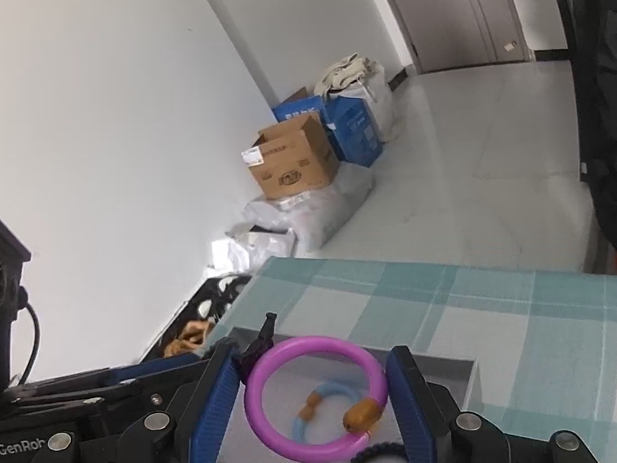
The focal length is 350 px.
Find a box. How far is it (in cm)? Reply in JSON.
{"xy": [291, 159], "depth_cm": 113.7}
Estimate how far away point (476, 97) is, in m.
1.542
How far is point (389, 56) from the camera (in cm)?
205.6
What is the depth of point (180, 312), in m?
1.112
